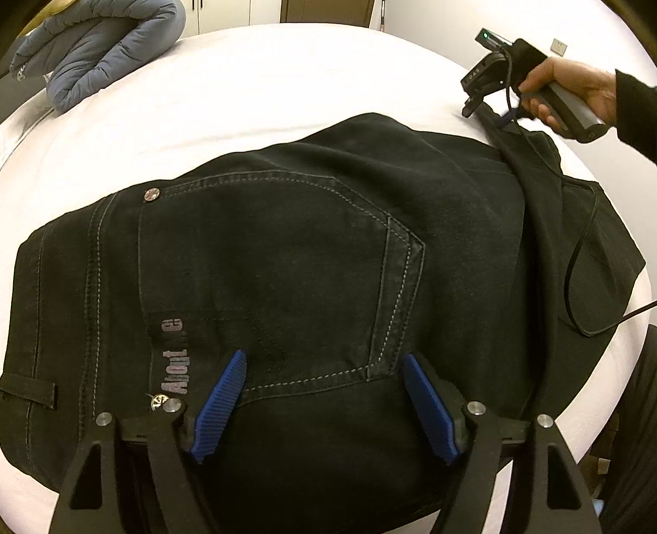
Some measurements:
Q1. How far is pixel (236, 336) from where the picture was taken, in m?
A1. About 0.139 metres.

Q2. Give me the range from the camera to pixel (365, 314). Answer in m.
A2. It's about 0.140 metres away.

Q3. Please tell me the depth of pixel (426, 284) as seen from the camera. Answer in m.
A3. I'd estimate 0.143 metres.

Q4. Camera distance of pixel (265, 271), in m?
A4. About 0.145 metres.

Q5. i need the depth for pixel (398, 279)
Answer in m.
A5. Its depth is about 0.144 metres.

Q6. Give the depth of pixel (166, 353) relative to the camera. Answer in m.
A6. The camera is 0.133 metres from pixel (166, 353).

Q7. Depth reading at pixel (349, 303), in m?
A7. Roughly 0.142 metres.

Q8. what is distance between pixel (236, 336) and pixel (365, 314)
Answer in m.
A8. 0.072 metres

